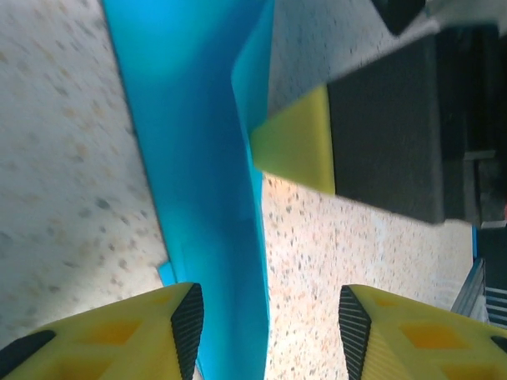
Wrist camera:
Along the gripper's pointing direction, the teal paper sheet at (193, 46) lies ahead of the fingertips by 0.072 meters.
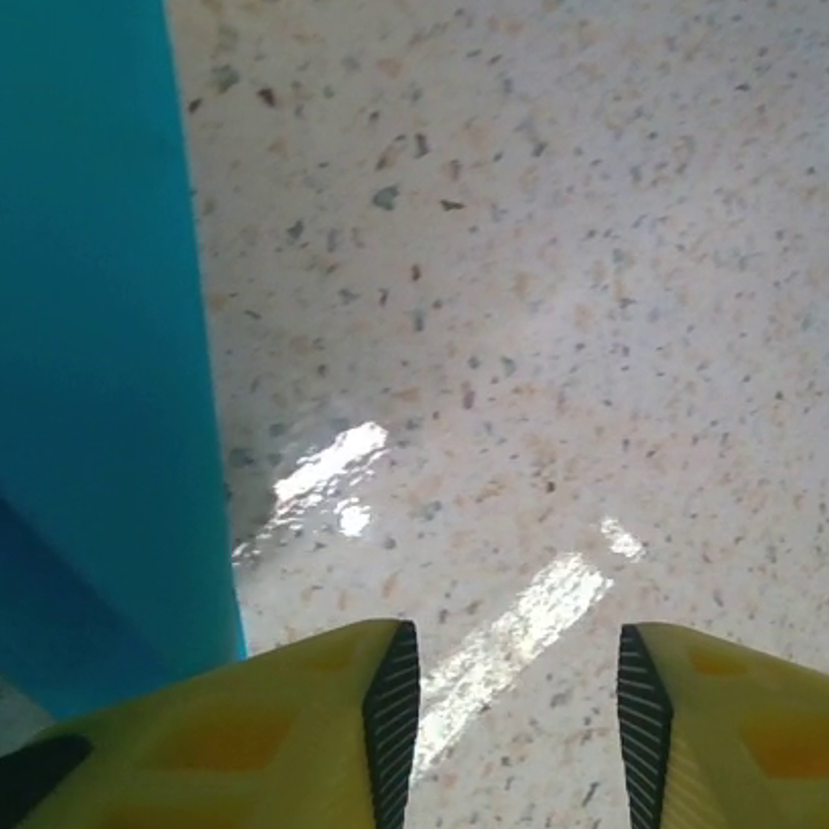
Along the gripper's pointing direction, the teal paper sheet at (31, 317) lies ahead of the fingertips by 0.008 meters.
